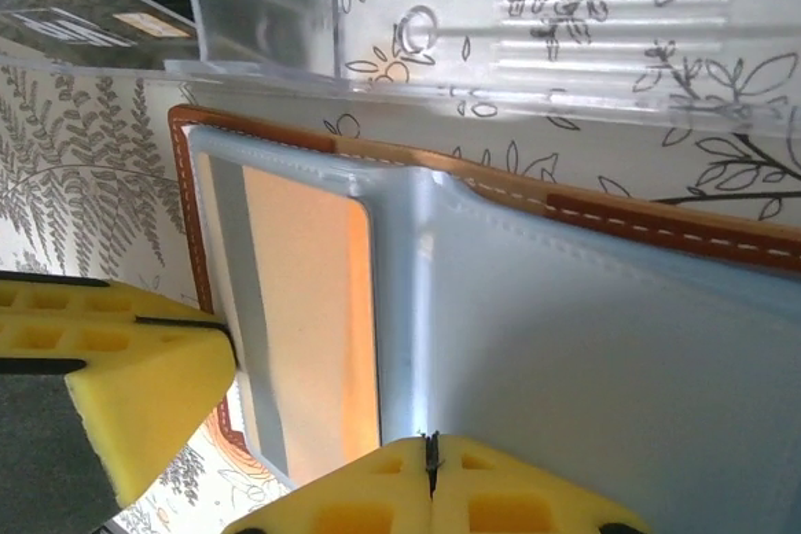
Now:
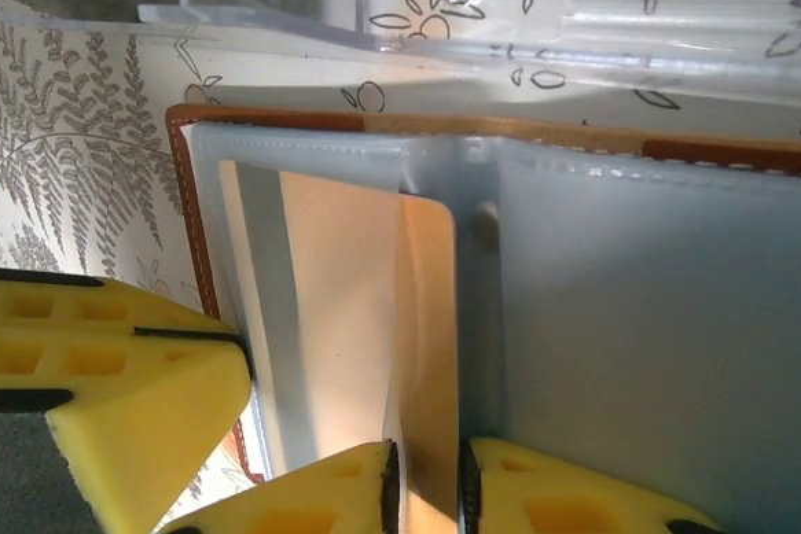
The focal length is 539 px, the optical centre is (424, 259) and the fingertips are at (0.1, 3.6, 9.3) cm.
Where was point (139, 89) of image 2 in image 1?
[145, 124]
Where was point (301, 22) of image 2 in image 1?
[293, 71]
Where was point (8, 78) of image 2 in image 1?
[18, 117]
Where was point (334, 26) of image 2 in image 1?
[318, 73]
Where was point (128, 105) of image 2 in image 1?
[134, 138]
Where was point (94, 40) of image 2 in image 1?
[104, 82]
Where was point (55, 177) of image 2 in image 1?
[60, 206]
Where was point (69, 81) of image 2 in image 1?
[78, 118]
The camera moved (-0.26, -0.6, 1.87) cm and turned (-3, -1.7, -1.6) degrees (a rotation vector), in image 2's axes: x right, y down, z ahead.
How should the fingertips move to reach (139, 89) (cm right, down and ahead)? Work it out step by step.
In image 1: (145, 124)
Lens distortion: small
Corrected for the turn = (145, 124) rotated by (3, 1.7, 1.6) degrees = (165, 88)
Parallax in x = 165 - 139 = 26 px
Pixels from centre = 165 - 424 = -259 px
Depth = (focal length × move right - pixels from centre × move ahead) / parallax = (539 × (-0.26) - (-259) × 1.87) / 26 = (-140.14 - (-484.33)) / 26 = 344.19 / 26 = 13.2 cm
Right of the camera = (x - centre x) × depth / focal length = (139 - 424) × 13.2 / 539 = -7.0 cm
Down from the camera = (y - centre y) × depth / focal length = (89 - 259) × 13.2 / 539 = -4.2 cm
From the fingertips = (right, down, depth) - fingertips = (-7.0, -4.2, 13.2) - (0.1, 3.6, 9.3) = (-7.1, -7.8, 3.9) cm
If I closed now, would that point be between the fingertips? no
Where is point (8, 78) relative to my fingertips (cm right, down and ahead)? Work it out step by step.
In image 1: (18, 117)
Lens distortion: small
Corrected for the turn = (18, 117) rotated by (3, 1.7, 1.6) degrees = (41, 79)
Parallax in x = 41 - 8 = 33 px
Pixels from centre = 41 - 424 = -383 px
Depth = (focal length × move right - pixels from centre × move ahead) / parallax = (539 × (-0.26) - (-383) × 1.87) / 33 = (-140.14 - (-716.21)) / 33 = 576.07 / 33 = 17.5 cm
Right of the camera ≈ -13.7 cm
Down from the camera ≈ -5.9 cm
From the fingertips = (right, down, depth) - fingertips = (-13.7, -5.9, 17.5) - (0.1, 3.6, 9.3) = (-13.8, -9.5, 8.2) cm
If I closed now, would that point be between the fingertips? no
